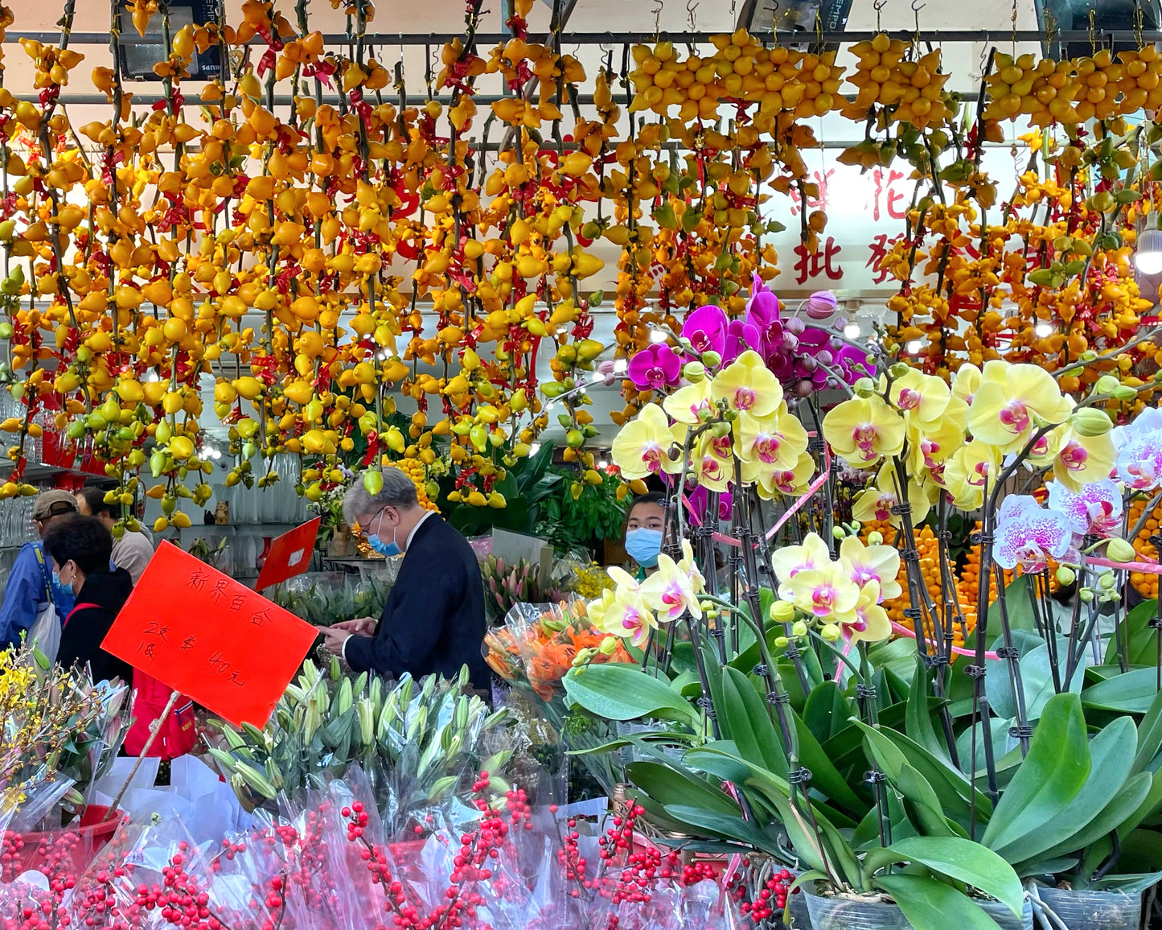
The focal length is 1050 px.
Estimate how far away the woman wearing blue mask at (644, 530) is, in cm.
245.1
